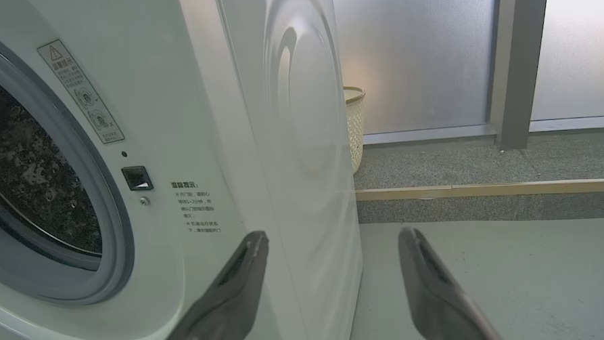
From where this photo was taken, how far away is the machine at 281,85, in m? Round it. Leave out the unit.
0.35
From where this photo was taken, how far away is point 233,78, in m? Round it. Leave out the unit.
0.26
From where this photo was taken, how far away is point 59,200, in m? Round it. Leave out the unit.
0.55
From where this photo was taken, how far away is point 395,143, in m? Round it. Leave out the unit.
1.20
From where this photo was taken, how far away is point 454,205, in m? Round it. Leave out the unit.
0.96
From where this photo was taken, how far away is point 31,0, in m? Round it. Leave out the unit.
0.24
